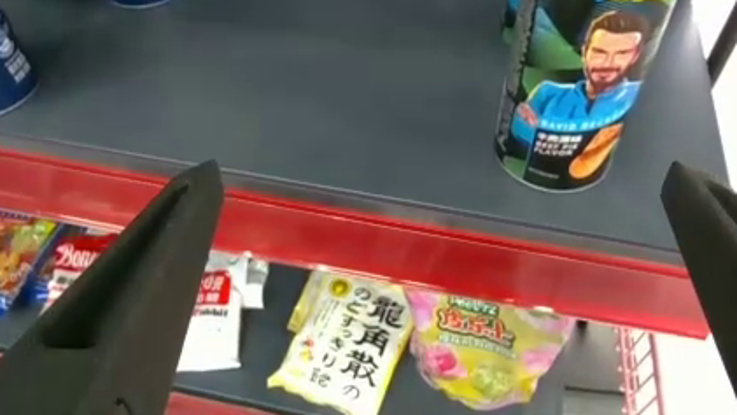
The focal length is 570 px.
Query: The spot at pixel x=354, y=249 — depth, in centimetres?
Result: 31 cm
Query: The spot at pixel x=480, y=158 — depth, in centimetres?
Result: 32 cm
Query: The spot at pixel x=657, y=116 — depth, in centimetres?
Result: 33 cm
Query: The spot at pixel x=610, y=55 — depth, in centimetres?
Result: 23 cm
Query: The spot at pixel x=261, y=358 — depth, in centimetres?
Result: 69 cm
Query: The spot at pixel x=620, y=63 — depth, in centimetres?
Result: 23 cm
